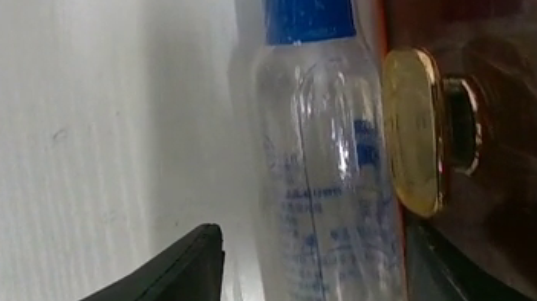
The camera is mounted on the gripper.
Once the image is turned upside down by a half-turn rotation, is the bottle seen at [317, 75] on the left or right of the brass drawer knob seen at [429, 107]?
Right

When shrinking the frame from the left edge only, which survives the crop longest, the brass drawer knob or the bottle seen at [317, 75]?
The brass drawer knob

